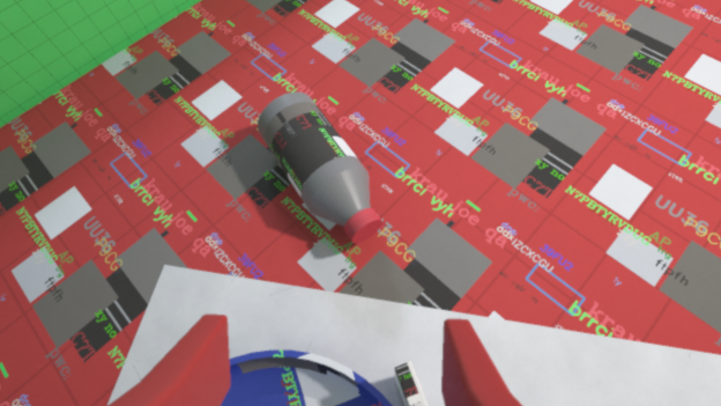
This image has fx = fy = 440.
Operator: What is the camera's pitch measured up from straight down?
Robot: 27°
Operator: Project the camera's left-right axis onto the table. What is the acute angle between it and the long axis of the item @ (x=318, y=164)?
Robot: 57°
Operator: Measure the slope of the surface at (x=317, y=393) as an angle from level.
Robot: 26°
